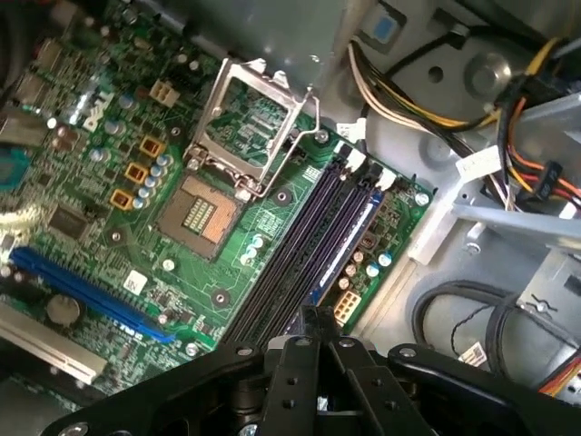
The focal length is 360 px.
- the green motherboard seen at (x=118, y=109) camera distance (centimetres): 21.4
- the open processor socket seen at (x=250, y=126) camera range (centimetres): 21.5
- viewer distance to pixel (x=392, y=302) (centimetres): 24.2
- nearer item, pixel (x=106, y=133) vs pixel (x=146, y=387): pixel (x=146, y=387)
- the green motherboard seen at (x=118, y=109)–the ram seen at (x=348, y=242) distance (centimetres): 15.7
- true distance pixel (x=106, y=133) to the open processor socket seen at (x=250, y=126) (centimetres): 8.7
- pixel (x=392, y=302) to pixel (x=284, y=176) straight line (centimetres): 11.1
- camera depth of the ram seen at (x=348, y=242) (centimetres): 20.2
